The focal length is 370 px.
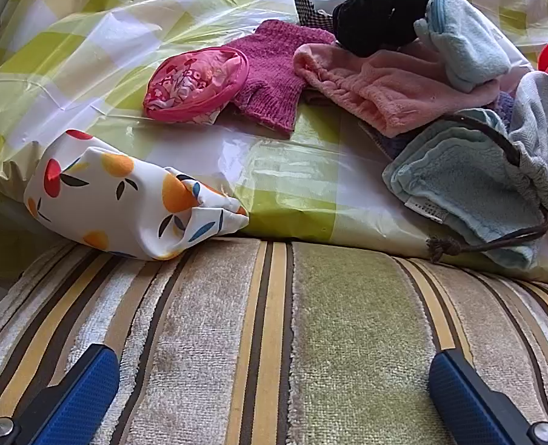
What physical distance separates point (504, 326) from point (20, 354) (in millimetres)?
192

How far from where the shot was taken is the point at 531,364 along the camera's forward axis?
0.379 ft

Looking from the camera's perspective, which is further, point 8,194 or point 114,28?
point 114,28

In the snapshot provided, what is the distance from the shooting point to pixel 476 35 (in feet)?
0.698

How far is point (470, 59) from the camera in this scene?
7.68 inches

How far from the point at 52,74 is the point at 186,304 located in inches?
8.35

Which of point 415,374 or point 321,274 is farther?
point 321,274

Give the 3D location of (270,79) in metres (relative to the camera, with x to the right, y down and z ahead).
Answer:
(-0.003, -0.105, 0.261)

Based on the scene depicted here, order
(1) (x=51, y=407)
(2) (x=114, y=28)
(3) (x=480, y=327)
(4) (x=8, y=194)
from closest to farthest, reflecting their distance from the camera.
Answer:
(1) (x=51, y=407)
(3) (x=480, y=327)
(4) (x=8, y=194)
(2) (x=114, y=28)

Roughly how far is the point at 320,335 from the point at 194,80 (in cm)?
17.7

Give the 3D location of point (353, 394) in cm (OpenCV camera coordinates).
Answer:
(2.4, 5.1, 10.0)

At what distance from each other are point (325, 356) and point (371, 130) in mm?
184

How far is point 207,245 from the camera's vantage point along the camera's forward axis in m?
0.169

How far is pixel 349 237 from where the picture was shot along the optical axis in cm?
20.1

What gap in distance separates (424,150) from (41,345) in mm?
218

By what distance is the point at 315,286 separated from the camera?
0.144 metres

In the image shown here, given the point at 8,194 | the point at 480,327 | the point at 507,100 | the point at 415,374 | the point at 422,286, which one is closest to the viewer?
the point at 415,374

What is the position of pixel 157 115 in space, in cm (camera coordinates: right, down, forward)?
(-7.4, -6.9, 22.4)

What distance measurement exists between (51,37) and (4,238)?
167 mm

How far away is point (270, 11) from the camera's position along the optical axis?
1.283ft

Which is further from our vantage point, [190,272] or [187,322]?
[190,272]

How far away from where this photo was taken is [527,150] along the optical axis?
0.602 ft

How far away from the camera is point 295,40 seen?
307 millimetres
